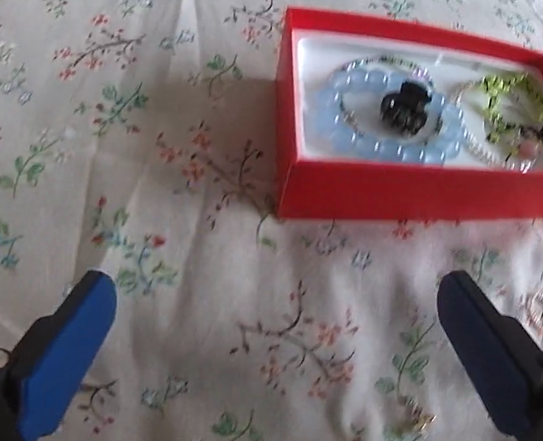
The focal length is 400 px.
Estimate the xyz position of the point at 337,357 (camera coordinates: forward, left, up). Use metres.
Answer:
(0.168, -0.029, -0.062)

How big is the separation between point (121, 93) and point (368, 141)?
139mm

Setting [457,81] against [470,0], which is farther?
[470,0]

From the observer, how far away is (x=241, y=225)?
0.19m

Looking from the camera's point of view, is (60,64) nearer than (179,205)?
No

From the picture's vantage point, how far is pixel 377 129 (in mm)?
178

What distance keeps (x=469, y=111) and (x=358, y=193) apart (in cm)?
8.8

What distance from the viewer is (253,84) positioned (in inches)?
8.69

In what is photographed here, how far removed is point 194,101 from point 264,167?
0.182 feet

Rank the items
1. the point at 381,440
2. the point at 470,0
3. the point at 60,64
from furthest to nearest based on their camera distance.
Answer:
1. the point at 470,0
2. the point at 60,64
3. the point at 381,440

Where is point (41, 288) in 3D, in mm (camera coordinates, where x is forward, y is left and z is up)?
(160, 106, -35)

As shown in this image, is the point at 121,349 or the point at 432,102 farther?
the point at 432,102

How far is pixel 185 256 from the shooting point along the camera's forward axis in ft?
0.58

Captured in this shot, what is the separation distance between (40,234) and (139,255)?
2.09 inches

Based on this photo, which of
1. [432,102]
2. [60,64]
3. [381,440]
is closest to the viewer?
[381,440]

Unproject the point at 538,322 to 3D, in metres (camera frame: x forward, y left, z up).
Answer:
(0.180, -0.149, -0.063)

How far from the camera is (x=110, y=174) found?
0.605ft

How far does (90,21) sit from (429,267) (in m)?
0.26

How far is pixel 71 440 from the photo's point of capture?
0.14 m

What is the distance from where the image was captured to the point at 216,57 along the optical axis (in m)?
0.22

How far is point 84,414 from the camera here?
0.471 feet

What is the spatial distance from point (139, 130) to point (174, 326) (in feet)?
0.34

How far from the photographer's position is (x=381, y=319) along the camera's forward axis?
177mm
